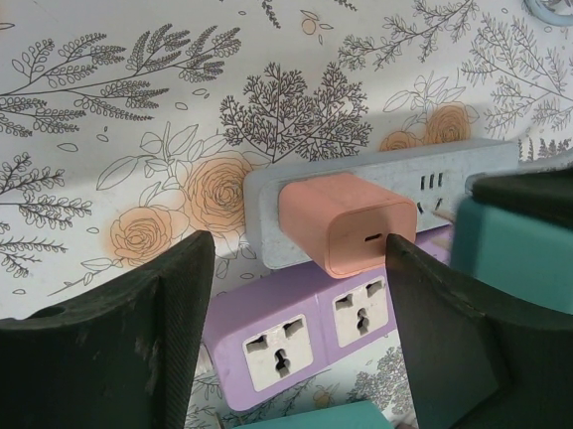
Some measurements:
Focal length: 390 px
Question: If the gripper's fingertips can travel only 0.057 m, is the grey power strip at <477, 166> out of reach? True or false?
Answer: True

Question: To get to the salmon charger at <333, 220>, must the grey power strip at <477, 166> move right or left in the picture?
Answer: left

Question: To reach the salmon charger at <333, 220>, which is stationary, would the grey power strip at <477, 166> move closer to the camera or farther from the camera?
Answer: closer

